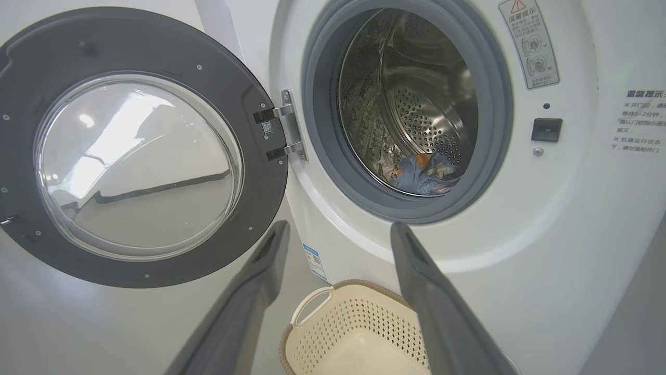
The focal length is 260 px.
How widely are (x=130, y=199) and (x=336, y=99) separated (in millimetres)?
395

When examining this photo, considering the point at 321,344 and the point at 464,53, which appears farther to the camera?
the point at 321,344

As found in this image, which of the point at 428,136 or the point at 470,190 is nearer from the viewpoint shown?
the point at 470,190

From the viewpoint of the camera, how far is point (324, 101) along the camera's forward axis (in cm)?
47.5

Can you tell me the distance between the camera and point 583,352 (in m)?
0.290

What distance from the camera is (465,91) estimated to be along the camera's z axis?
0.591 meters

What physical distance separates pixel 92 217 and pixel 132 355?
505mm

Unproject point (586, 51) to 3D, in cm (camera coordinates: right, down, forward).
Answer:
(20.1, -12.2, 18.6)

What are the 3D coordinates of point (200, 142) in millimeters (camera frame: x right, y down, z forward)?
(-213, -105, 417)

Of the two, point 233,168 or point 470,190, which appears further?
point 233,168

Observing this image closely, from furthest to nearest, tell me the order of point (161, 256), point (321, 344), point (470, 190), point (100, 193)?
point (321, 344) → point (161, 256) → point (100, 193) → point (470, 190)

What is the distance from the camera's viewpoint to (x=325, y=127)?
49.4cm

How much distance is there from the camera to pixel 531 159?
0.847 feet

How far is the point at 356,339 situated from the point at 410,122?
58.9 cm

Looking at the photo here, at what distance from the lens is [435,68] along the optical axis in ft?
2.009

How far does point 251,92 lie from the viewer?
45.0 centimetres

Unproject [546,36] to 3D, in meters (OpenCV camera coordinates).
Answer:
(0.185, -0.145, 0.207)

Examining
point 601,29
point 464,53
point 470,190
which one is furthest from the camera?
point 470,190

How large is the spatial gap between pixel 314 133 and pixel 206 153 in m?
0.194

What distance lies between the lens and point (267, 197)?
1.729ft

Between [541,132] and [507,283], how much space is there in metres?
0.193

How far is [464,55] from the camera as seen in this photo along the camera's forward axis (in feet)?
0.842

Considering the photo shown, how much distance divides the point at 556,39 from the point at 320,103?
341 mm
